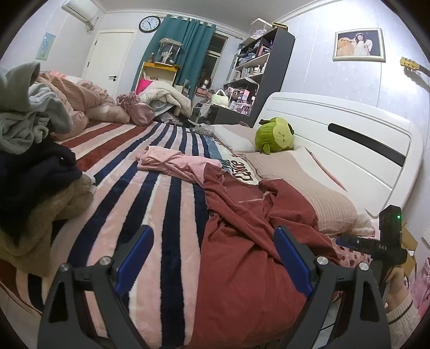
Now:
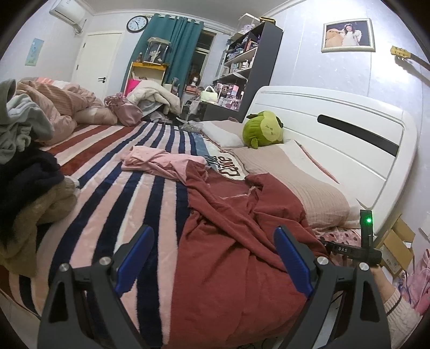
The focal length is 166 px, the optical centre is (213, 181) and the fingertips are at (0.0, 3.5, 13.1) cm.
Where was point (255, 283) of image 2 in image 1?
[273, 283]
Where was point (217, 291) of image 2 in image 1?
[239, 291]
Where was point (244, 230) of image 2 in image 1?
[262, 233]
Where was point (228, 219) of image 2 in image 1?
[247, 222]
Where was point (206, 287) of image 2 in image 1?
[229, 287]
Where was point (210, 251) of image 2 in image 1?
[231, 252]
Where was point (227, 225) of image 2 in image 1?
[247, 228]
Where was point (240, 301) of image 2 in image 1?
[260, 301]
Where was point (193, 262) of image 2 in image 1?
[216, 263]
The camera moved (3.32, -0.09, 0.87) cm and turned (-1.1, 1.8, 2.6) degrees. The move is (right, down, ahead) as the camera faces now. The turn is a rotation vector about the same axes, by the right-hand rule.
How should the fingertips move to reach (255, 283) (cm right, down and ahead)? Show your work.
Match in image 1: (273, 283)
Lens distortion: too large to triangulate
Estimated depth ≈ 22.3 cm
Right of the camera ≈ 6.8 cm
Down from the camera ≈ 16.4 cm
From the fingertips = (right, down, depth) - fingertips = (6.8, 16.4, 22.3) - (0.0, 3.5, 13.1) = (6.8, 12.9, 9.2) cm
Would the fingertips close on that exact spot? no
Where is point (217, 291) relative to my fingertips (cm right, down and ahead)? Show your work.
Match in image 1: (239, 291)
Lens distortion: too large to triangulate
Estimated depth ≈ 19.6 cm
Right of the camera ≈ 0.6 cm
Down from the camera ≈ 15.6 cm
From the fingertips = (right, down, depth) - fingertips = (0.6, 15.6, 19.6) - (0.0, 3.5, 13.1) = (0.6, 12.1, 6.5) cm
Would the fingertips close on that exact spot? no
